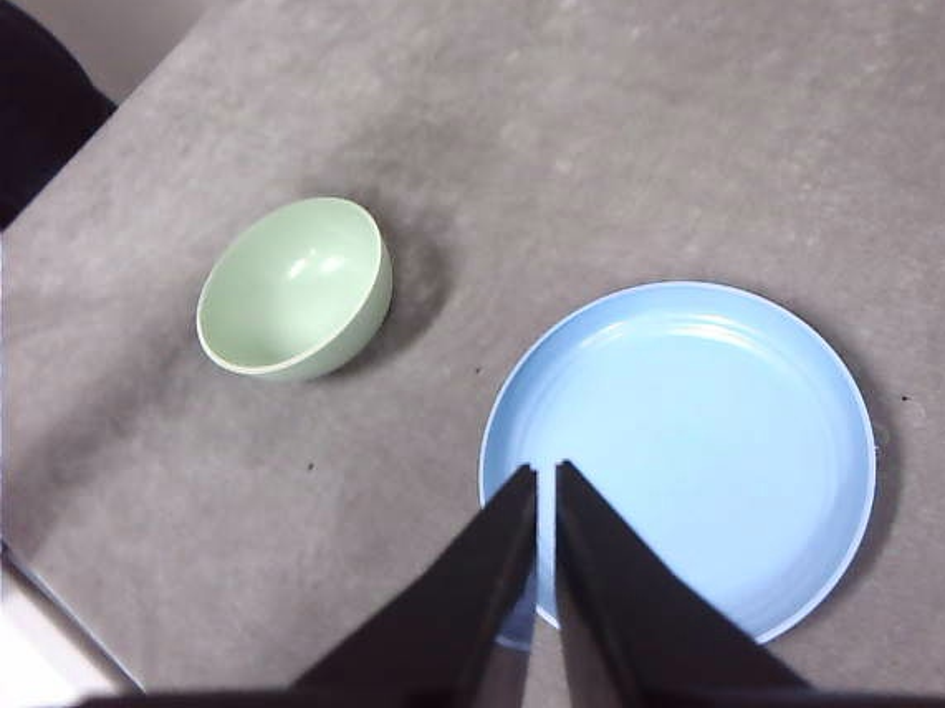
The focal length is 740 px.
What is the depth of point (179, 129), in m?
0.72
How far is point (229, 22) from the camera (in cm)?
79.7
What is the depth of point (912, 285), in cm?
41.0
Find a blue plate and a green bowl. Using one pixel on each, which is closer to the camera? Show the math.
Blue plate: at (681, 454), depth: about 40.2 cm
Green bowl: at (297, 288), depth: about 55.9 cm
Depths: 40.2 < 55.9
Closer: blue plate
